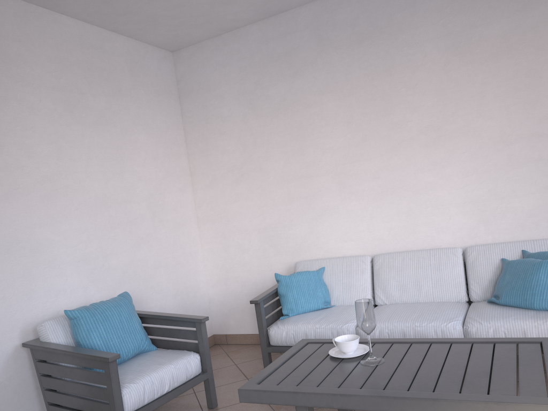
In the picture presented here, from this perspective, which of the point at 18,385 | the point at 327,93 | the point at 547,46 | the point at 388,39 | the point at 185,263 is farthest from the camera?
the point at 185,263

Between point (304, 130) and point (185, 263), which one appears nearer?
point (304, 130)

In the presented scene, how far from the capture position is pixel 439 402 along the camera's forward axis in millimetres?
1690

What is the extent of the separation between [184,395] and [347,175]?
211 centimetres

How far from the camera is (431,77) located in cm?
359

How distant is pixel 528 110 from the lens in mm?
3312

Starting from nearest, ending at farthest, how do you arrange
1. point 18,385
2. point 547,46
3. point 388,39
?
point 18,385 < point 547,46 < point 388,39

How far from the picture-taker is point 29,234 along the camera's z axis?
3.07 metres

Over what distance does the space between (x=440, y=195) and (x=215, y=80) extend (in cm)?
229

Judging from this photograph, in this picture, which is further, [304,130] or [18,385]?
[304,130]

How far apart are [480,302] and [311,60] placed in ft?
7.61

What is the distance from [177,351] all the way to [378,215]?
187 centimetres

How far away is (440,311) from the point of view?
3079 mm

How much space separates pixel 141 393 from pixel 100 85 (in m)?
2.39

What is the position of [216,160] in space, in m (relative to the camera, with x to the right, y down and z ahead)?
(-0.55, -0.43, 4.52)

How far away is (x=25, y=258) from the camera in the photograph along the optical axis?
302cm

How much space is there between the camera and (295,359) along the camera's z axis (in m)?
2.39

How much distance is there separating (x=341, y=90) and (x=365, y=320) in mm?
2304

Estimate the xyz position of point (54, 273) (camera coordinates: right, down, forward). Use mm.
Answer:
(-1476, 456, 3195)

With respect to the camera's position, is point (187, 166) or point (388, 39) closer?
point (388, 39)

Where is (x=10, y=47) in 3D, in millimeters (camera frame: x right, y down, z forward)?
(-1737, -1044, 3134)

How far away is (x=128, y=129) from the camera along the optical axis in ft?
13.1

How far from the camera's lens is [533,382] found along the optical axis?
1727 mm
